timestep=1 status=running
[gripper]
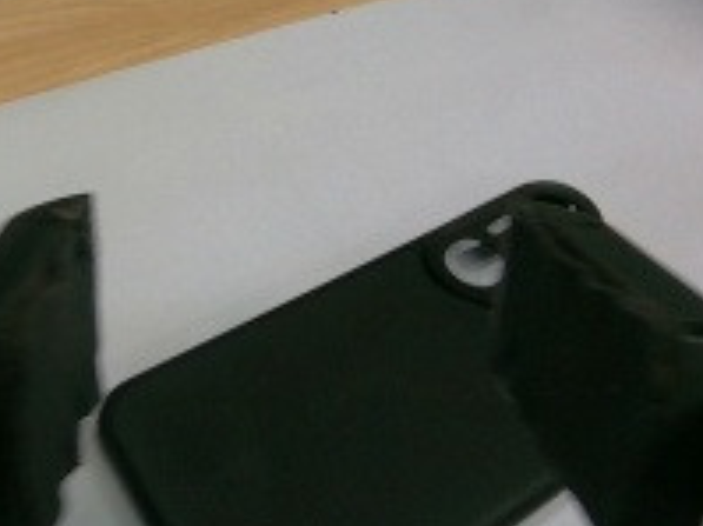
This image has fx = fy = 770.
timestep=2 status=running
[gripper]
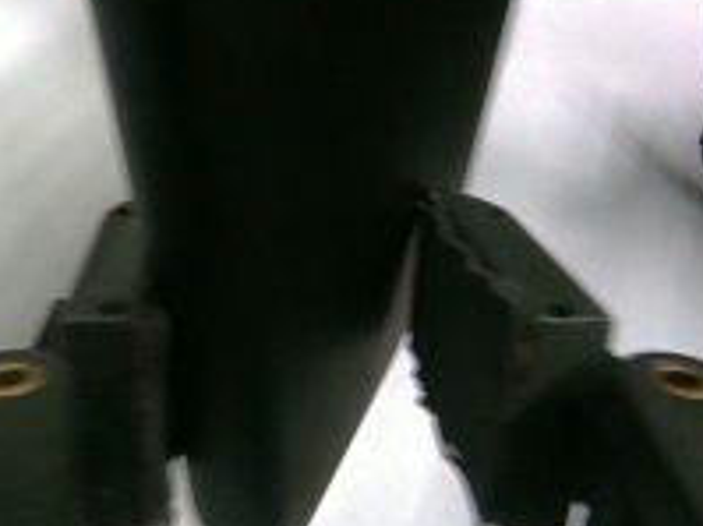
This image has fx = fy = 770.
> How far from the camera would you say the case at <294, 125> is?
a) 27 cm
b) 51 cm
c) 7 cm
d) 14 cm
c) 7 cm
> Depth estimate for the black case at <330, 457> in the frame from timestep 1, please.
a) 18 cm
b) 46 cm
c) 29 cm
a) 18 cm
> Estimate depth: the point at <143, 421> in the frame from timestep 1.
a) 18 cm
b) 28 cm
a) 18 cm
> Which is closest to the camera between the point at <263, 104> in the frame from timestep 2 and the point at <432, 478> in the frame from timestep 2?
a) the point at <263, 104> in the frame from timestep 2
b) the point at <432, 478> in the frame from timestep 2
a) the point at <263, 104> in the frame from timestep 2
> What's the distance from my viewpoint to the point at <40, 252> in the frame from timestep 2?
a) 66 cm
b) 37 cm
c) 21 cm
c) 21 cm
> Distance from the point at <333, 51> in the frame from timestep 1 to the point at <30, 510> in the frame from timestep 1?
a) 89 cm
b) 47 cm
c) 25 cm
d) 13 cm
c) 25 cm
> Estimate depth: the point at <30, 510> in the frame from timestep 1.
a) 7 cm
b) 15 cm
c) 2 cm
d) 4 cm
a) 7 cm
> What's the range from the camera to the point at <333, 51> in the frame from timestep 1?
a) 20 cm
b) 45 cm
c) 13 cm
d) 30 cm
d) 30 cm
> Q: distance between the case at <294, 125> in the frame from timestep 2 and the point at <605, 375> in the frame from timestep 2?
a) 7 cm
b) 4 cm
b) 4 cm
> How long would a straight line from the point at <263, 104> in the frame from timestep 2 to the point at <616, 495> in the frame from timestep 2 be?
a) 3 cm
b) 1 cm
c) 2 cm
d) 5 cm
d) 5 cm
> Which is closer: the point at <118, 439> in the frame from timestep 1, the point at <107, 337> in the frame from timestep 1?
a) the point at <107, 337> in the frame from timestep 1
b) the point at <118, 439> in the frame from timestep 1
b) the point at <118, 439> in the frame from timestep 1
